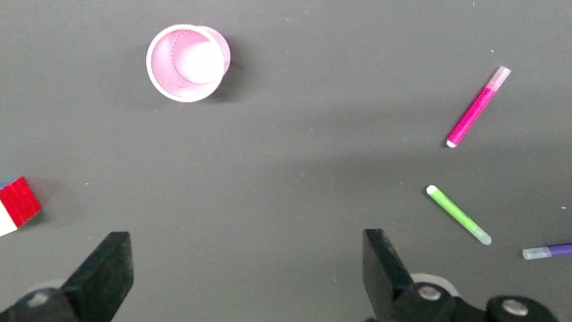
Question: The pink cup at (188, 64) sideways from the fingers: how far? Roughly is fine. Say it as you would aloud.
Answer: Left: eleven centimetres.

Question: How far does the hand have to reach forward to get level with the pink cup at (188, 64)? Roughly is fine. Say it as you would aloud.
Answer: Thirty-nine centimetres.

